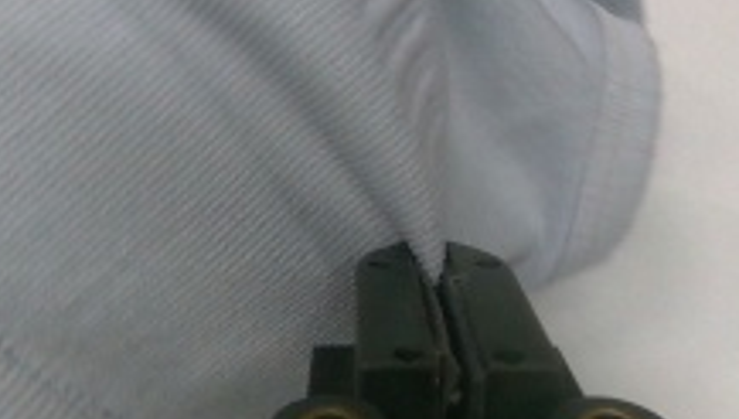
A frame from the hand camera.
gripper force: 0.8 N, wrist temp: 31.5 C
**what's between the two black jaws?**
A fold of grey fabric.

**Work out how far the point at column 679, row 117 is from the cloth at column 59, row 151. [centimeters] Reply in plain English.**
Measured point to point, the point at column 679, row 117 and the cloth at column 59, row 151 are 19.6 cm apart.

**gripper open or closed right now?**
The gripper is closed, with its jaws pinched together on some fabric.

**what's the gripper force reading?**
0.8 N

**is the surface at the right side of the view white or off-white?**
Yes, it is.

**What depth would a depth sensor at the camera report for the cloth at column 59, row 151 in centimeters? Reply in plain English.**
From the lens, the cloth at column 59, row 151 is about 9.0 cm away.

